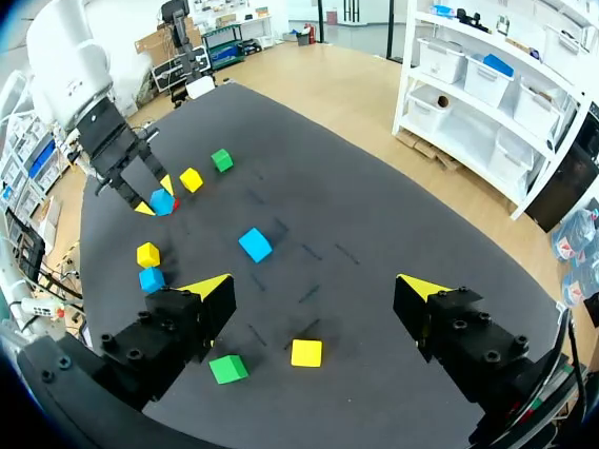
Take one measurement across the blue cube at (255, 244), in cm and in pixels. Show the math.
Actual size ≈ 4.1 cm
Edges: (246, 233), (265, 257)
Size in the image = √((265 − 246)² + (257 − 233)²) = 31 px
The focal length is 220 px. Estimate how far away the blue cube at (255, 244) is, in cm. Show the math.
Distance from the camera = focal length × actual size / size in the image = 220 × 4.1 / 31 = 29.1 cm
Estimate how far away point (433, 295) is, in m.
0.075
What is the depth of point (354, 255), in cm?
29.5
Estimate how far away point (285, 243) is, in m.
0.311
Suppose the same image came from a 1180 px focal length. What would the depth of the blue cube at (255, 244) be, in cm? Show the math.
Distance from the camera = focal length × actual size / size in the image = 1180 × 4.1 / 31 = 156.1 cm
